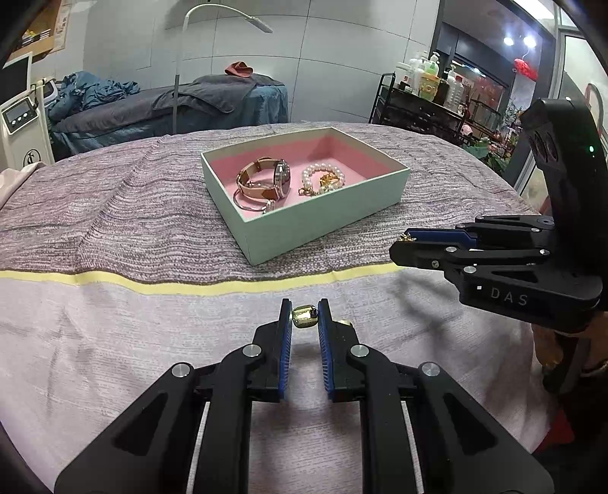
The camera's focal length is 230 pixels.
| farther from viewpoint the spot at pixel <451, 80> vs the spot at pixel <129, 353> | spot at pixel <451, 80> |
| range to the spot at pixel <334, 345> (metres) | 0.083 |
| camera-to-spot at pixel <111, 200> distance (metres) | 0.208 |
